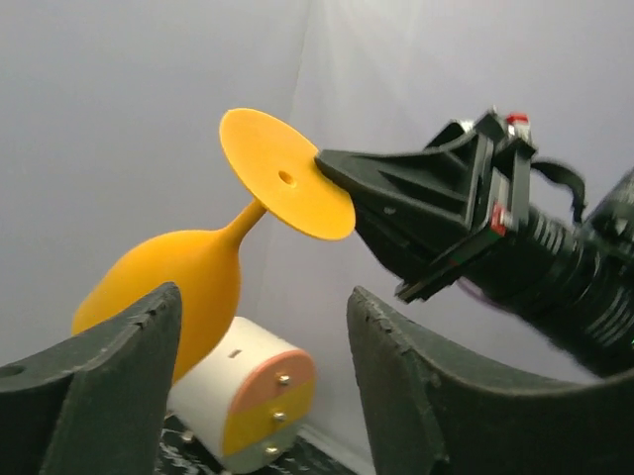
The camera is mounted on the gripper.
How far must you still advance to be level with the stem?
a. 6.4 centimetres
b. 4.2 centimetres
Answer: a. 6.4 centimetres
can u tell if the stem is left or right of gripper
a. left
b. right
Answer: a. left
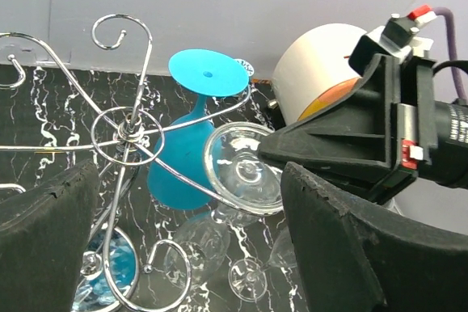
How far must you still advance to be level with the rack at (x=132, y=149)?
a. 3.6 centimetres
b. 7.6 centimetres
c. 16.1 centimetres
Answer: b. 7.6 centimetres
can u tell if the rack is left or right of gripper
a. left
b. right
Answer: a. left
